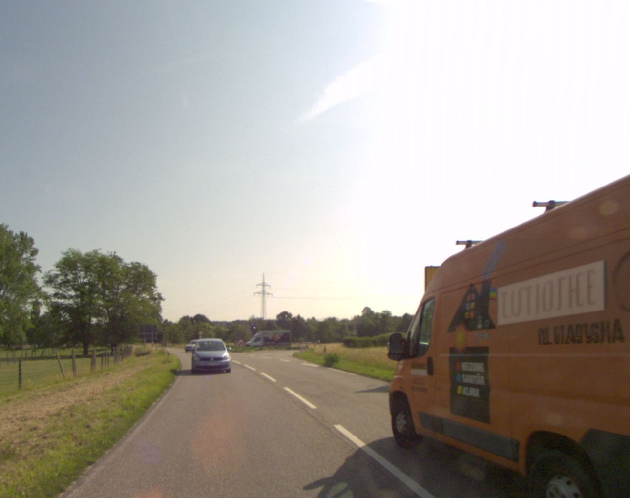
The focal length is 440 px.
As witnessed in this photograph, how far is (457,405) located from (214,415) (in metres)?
5.98

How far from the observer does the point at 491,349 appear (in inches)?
160

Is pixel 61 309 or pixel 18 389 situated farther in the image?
pixel 61 309

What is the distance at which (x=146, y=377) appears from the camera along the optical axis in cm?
1715

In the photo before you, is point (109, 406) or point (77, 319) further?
point (77, 319)

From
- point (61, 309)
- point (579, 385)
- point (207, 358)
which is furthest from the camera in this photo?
point (61, 309)

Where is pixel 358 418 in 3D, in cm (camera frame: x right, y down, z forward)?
(84, 345, 888)

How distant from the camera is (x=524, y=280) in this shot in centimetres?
389

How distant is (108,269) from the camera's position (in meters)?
69.6

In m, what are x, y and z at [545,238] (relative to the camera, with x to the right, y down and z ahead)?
(1.74, -0.03, 3.95)

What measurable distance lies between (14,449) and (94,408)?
3667mm

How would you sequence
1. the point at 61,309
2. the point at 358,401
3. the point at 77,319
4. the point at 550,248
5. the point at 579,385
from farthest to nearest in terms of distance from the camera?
the point at 61,309, the point at 77,319, the point at 358,401, the point at 550,248, the point at 579,385

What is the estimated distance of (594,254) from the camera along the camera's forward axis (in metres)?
3.24

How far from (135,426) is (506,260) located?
6872 millimetres

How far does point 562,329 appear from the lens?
10.9ft

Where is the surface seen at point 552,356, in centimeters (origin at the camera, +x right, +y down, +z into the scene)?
(161, 78, 336)

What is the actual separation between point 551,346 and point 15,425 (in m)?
9.04

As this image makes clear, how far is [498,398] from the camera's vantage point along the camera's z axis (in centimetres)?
387

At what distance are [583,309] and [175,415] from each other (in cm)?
809

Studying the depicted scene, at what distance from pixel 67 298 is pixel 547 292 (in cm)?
7747

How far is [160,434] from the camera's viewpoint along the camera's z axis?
7130 millimetres

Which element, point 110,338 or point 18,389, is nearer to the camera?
point 18,389

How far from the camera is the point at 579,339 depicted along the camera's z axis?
125 inches
